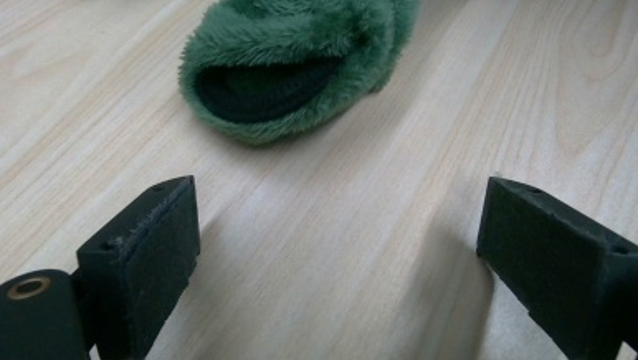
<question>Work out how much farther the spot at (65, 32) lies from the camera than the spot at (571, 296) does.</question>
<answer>7.3cm</answer>
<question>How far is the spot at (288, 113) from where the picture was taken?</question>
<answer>10.3cm</answer>
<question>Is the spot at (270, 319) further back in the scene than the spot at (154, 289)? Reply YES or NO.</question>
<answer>YES</answer>
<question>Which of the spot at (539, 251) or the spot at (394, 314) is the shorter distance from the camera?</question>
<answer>the spot at (539, 251)</answer>
